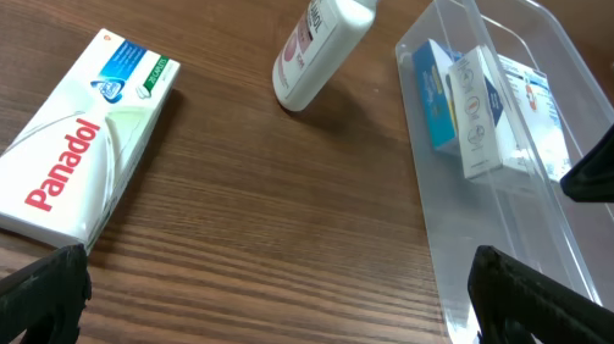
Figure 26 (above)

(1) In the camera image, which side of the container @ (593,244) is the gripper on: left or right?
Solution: Left
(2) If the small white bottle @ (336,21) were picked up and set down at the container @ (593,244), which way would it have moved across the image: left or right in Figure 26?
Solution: Right
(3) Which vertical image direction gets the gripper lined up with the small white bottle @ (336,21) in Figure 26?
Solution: Up
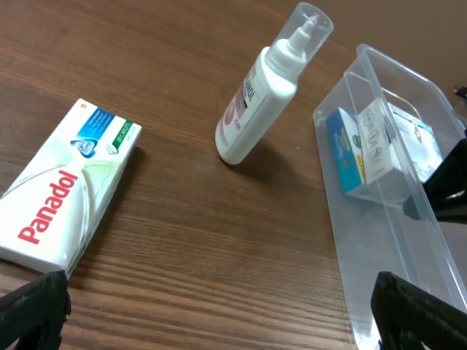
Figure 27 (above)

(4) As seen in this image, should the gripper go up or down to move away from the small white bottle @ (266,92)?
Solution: Down
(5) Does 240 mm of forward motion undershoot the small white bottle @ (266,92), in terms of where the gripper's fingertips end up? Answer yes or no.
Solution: No
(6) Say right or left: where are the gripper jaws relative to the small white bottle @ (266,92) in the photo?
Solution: Left
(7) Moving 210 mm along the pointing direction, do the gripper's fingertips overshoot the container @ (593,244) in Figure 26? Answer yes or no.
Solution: Yes
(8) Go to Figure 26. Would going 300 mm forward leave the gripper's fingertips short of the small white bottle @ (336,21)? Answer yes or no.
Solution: No
